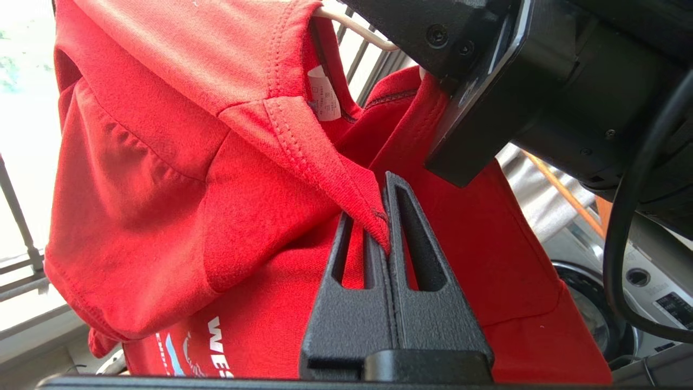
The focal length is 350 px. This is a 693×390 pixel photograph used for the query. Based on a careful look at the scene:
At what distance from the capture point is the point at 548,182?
1.353 ft

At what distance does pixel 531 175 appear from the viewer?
421 mm

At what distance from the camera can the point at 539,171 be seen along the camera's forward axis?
16.23 inches

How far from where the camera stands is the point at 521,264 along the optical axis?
183 millimetres

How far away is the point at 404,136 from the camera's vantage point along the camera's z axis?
0.527ft

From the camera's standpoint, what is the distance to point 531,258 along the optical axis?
18.4 centimetres

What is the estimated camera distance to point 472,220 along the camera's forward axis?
17.8cm
